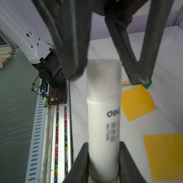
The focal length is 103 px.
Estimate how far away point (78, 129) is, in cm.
35.6
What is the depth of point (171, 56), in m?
0.53
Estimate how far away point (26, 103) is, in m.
0.41
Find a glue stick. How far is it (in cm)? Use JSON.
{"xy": [103, 110], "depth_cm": 6.7}
